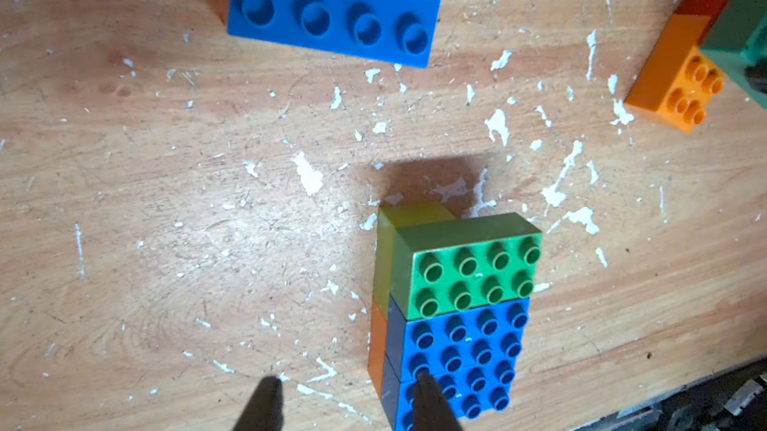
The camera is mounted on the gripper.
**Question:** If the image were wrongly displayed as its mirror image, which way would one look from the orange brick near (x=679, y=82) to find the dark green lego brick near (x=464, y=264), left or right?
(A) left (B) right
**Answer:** (B) right

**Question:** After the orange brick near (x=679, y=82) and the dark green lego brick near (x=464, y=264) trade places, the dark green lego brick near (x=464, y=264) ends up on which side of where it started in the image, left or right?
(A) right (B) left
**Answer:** (A) right

